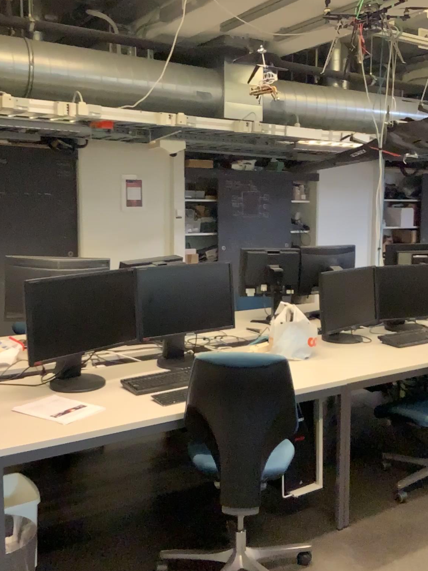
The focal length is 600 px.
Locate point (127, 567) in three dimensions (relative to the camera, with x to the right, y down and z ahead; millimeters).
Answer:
(-369, 1190, 2582)

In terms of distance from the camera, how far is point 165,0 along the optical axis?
4009 mm

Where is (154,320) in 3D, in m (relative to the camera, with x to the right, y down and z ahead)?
(-0.29, 0.17, 2.95)

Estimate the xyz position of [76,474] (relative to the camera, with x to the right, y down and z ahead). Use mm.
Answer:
(-788, 1081, 3472)

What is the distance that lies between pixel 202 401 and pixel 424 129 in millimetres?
3129

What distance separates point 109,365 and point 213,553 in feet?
3.17

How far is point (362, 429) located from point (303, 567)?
166cm

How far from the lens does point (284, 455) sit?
8.10 ft

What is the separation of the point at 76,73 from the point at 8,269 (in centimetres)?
160

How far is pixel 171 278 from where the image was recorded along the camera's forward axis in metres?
3.01

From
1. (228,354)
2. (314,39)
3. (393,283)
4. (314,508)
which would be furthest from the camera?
(314,39)

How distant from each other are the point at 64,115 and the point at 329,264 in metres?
2.19

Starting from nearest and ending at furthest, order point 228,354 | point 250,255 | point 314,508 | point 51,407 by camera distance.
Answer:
point 228,354 < point 51,407 < point 314,508 < point 250,255

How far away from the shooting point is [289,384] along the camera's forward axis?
7.42 feet

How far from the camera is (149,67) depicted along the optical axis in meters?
4.34

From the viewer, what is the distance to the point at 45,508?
304 cm

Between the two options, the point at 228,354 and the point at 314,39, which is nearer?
the point at 228,354

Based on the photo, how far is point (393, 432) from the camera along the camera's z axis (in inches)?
146

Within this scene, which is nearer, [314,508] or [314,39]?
[314,508]

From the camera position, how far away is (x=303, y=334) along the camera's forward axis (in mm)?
3291

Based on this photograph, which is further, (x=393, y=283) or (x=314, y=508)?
(x=393, y=283)

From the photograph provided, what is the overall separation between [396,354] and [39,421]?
203 cm

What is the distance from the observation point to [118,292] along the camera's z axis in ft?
9.20
